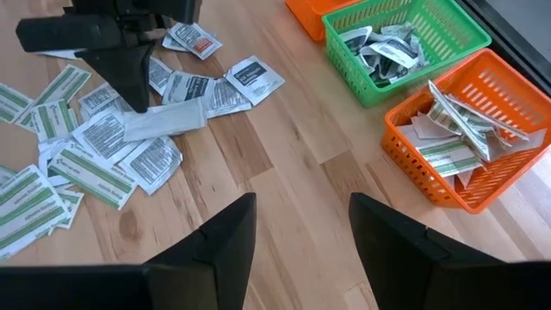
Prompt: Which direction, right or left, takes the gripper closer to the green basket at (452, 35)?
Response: right

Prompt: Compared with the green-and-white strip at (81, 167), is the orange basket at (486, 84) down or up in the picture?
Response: up

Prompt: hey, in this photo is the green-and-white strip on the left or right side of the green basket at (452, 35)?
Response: left

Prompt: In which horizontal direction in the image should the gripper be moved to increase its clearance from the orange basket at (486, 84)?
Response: left

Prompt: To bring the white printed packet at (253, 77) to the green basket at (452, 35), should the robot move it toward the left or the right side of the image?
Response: right

